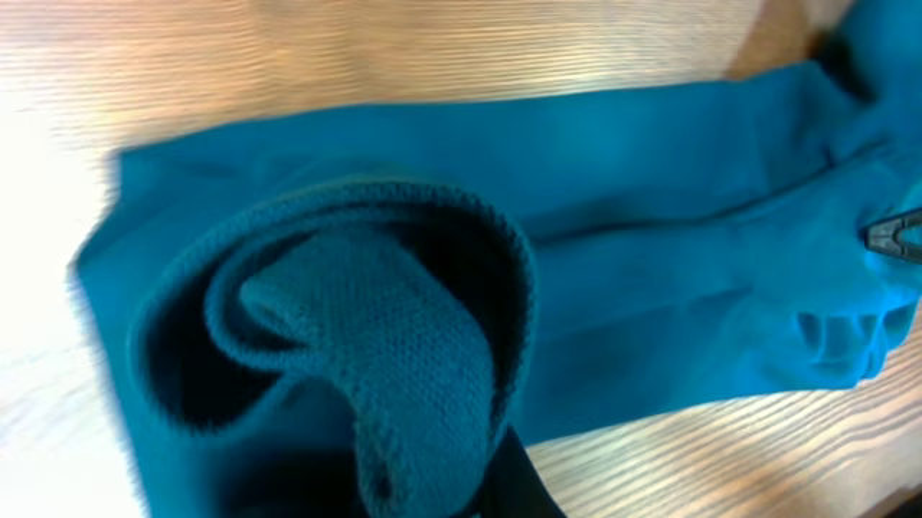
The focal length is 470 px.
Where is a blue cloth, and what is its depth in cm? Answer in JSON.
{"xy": [738, 164], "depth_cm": 26.8}
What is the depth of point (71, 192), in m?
0.161
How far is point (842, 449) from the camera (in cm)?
38.7
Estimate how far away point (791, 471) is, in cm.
36.3
